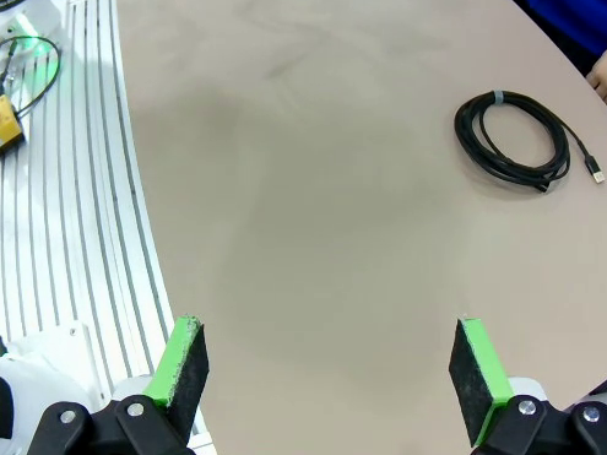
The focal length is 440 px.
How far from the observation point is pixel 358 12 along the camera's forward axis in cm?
57.1

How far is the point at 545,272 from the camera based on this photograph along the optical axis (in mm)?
400

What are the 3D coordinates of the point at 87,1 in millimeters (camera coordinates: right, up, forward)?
(-510, 522, 859)

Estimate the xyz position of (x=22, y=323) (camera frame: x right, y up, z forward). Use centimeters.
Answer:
(-39.8, -13.8, 53.2)

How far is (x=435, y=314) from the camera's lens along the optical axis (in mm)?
388

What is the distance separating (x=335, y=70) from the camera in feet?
1.704

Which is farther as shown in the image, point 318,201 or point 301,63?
point 301,63

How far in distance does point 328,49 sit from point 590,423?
20.96 inches

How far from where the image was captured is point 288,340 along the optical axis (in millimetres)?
382

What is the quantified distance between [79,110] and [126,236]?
0.285 metres

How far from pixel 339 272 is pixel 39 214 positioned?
0.491m

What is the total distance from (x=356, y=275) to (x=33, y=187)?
1.806 feet

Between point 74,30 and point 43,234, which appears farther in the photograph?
point 74,30

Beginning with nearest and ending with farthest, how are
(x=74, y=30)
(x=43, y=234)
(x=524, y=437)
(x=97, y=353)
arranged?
(x=524, y=437)
(x=97, y=353)
(x=43, y=234)
(x=74, y=30)

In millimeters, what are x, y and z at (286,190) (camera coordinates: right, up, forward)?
(-17, 37, 446)

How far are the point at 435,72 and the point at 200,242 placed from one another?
1.145 feet

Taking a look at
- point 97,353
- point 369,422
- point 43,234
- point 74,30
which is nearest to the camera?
point 369,422

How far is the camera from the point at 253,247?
0.421 m

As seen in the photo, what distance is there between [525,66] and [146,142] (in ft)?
1.635

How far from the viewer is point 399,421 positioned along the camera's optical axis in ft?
1.142

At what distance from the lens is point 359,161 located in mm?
460

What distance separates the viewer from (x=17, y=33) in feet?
2.381

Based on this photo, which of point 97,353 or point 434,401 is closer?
point 434,401
